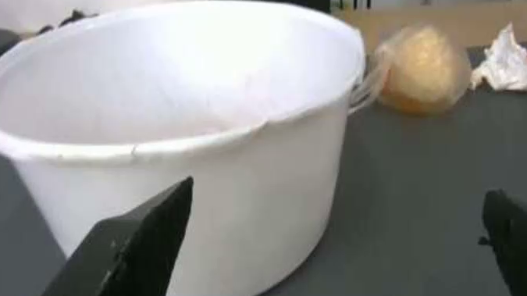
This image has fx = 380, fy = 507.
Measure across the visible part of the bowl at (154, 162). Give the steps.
Physical size: about 16.3 cm
Opposite edges: (23, 183), (344, 134)
Apparent size = sqrt((344 - 23)^2 + (183 - 134)^2) = 325 px
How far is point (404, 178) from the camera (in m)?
0.317
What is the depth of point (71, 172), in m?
0.157
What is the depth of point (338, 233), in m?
0.270
